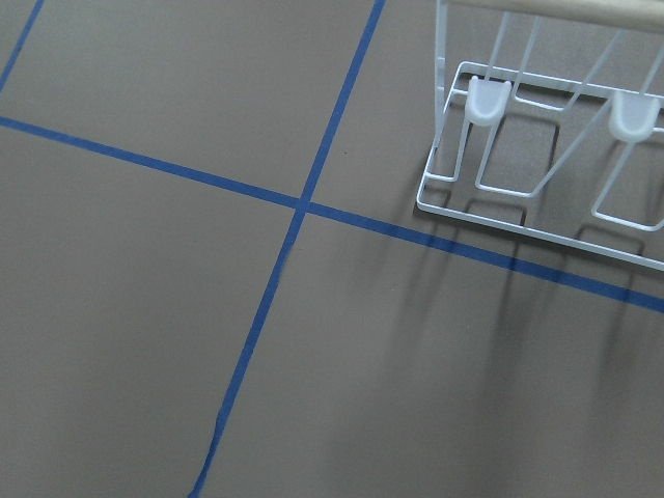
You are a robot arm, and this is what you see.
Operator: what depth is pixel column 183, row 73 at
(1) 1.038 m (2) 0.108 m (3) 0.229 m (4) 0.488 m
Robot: (4)
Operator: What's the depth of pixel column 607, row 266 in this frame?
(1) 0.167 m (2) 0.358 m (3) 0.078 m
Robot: (2)
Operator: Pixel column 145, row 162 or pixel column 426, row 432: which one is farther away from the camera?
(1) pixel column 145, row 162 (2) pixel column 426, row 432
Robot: (1)
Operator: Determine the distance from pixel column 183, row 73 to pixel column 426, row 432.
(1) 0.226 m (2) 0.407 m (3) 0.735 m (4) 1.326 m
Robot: (2)
